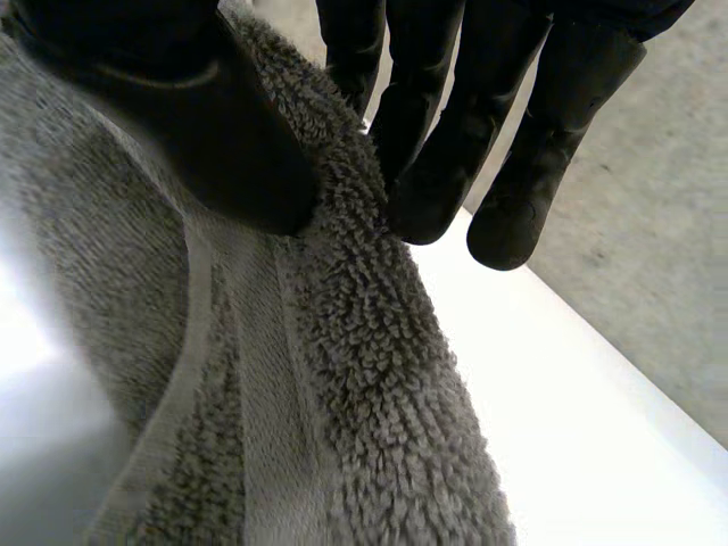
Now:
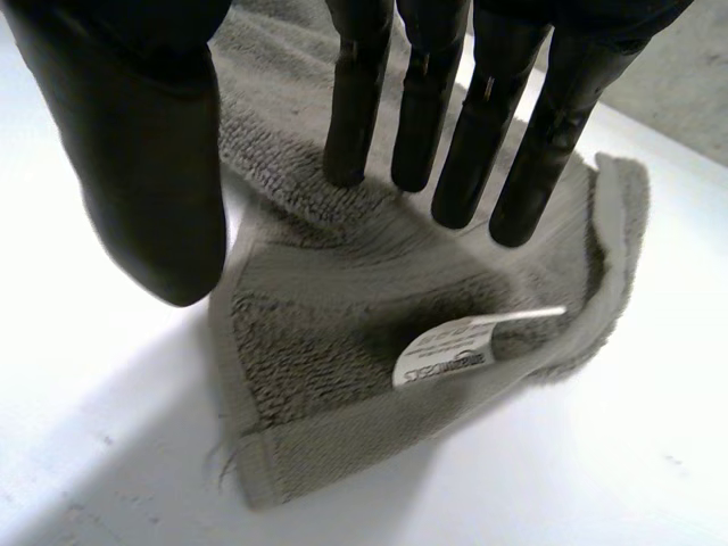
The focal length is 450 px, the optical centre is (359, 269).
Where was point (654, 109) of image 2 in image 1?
[679, 382]
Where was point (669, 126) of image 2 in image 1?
[693, 406]
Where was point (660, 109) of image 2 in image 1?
[686, 384]
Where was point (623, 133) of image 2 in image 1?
[646, 406]
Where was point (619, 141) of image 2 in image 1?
[642, 418]
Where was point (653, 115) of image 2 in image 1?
[677, 387]
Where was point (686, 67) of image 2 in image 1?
[721, 351]
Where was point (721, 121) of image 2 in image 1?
out of view
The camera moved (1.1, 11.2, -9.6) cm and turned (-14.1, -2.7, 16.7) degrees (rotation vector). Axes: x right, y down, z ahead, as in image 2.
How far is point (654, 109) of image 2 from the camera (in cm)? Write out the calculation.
Match in image 1: (679, 382)
Lens distortion: small
Corrected for the turn = (679, 382) rotated by (14.1, 2.7, -16.7) degrees = (713, 171)
Parallax in y = 171 - 109 = 62 px
Pixels from centre = 171 - 269 = -98 px
Depth = (focal length · move down - pixels from centre · move ahead) / parallax = (450 · 11.2 - (-98) · (-9.6)) / 62 = (5040 - 940.8) / 62 = 4099.2 / 62 = 66.1 cm
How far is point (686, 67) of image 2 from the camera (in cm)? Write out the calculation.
Match in image 1: (721, 351)
Lens distortion: small
Corrected for the turn = (721, 351) rotated by (14.1, 2.7, -16.7) degrees = (755, 125)
Parallax in x = 755 - 686 = 69 px
Pixels from centre = 755 - 359 = 396 px
Depth = (focal length · move right - pixels from centre · move ahead) / parallax = (450 · 1.1 - 396 · (-9.6)) / 69 = (495 - (-3801.6)) / 69 = 4296.6 / 69 = 62.3 cm
